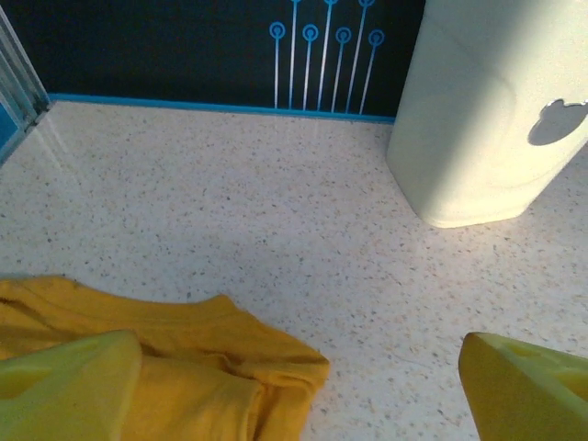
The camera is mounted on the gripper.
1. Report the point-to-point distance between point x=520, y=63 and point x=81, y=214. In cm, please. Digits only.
36.1
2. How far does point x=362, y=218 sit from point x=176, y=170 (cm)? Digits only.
19.4
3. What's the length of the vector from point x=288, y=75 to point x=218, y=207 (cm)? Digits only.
20.1
